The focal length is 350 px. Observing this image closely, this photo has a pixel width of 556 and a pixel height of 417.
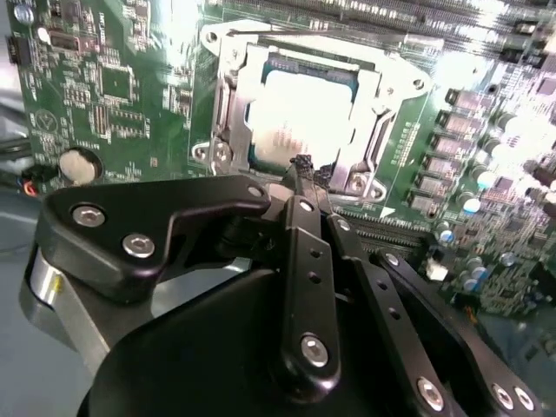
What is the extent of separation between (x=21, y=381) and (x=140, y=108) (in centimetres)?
12.7

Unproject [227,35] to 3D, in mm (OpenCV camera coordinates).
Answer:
(-21, -75, 149)

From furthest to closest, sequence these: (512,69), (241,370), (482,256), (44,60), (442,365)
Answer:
(482,256) > (44,60) > (512,69) > (442,365) > (241,370)

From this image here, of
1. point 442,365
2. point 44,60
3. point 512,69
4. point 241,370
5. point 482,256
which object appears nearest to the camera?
point 241,370

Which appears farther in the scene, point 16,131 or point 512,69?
point 16,131

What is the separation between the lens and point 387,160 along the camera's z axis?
17.0 centimetres

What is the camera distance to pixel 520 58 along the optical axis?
13.3 cm

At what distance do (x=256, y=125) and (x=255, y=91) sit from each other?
0.051 ft

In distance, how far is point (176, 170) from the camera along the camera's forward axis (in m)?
0.187

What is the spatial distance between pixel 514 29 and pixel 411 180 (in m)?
0.074

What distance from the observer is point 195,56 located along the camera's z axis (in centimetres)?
15.7

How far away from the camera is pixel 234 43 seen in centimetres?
14.8

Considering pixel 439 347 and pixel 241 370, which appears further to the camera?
pixel 439 347

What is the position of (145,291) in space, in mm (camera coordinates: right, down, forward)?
(-27, 17, 71)

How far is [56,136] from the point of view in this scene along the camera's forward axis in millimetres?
185

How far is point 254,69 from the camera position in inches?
5.92

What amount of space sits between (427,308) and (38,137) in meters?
0.206

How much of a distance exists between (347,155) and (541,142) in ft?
0.293

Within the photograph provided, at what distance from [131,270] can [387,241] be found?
15.4cm

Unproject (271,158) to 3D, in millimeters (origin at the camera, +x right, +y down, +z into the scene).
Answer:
(-2, -24, 169)

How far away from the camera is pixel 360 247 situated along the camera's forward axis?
0.116 m

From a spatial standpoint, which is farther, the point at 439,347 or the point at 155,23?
the point at 155,23

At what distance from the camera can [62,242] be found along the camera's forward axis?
67mm
